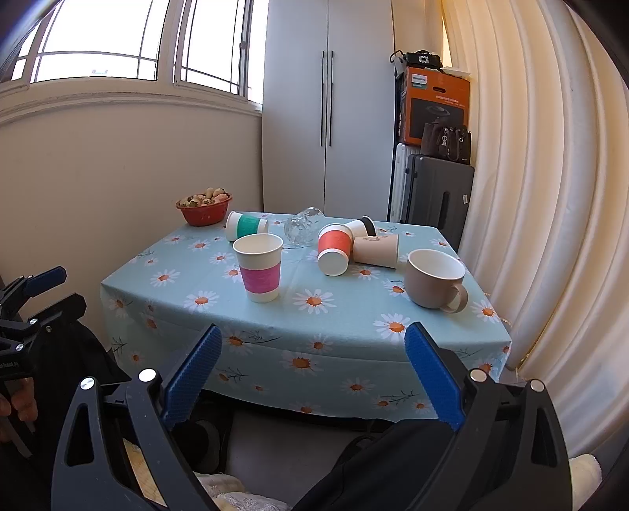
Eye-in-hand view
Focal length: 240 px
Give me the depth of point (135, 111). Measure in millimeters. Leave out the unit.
566

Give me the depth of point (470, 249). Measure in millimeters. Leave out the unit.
1160

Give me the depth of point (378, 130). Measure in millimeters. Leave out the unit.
1487

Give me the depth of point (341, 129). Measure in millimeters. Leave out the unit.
1535

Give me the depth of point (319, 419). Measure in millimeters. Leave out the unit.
529

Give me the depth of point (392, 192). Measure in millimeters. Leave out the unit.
1673

